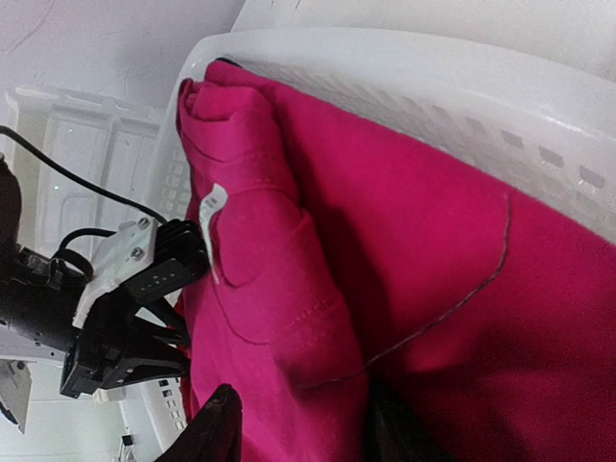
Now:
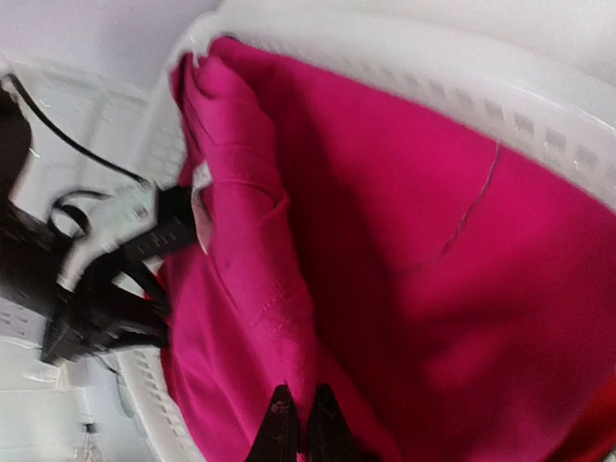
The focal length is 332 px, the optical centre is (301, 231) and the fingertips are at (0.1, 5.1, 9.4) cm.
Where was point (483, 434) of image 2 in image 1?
out of view
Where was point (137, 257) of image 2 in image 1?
[140, 294]
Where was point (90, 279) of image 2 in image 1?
[99, 316]
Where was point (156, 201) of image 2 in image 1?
[153, 239]
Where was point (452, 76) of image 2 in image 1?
[458, 99]
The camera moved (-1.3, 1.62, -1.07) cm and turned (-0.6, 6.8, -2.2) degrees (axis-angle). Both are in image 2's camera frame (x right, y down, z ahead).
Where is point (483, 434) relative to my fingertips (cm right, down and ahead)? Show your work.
In image 1: out of view, so can't triangulate
Depth ≈ 7.4 cm
Right of the camera ≈ 5.3 cm
Down from the camera ≈ 5.9 cm
Offset = (right, down, depth) - fingertips = (5.3, 5.9, 7.4) - (0.1, 5.1, 9.4) = (5.2, 0.8, -2.0) cm
Would closing now pinch that exact spot? no
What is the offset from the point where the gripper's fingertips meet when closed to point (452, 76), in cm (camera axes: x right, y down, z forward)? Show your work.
In image 1: (458, 99)
Lens distortion: too large to triangulate
Depth ≈ 8.2 cm
Right of the camera ≈ 4.4 cm
Down from the camera ≈ -4.5 cm
Offset = (right, down, depth) - fingertips = (4.4, -4.5, 8.2) - (0.1, 5.1, 9.4) = (4.3, -9.6, -1.2) cm
Would closing now pinch that exact spot? no
